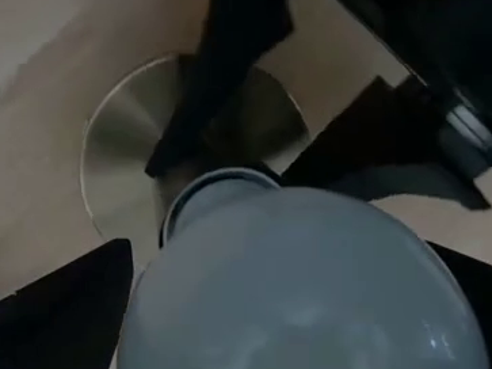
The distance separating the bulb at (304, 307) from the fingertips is 0.048 meters.
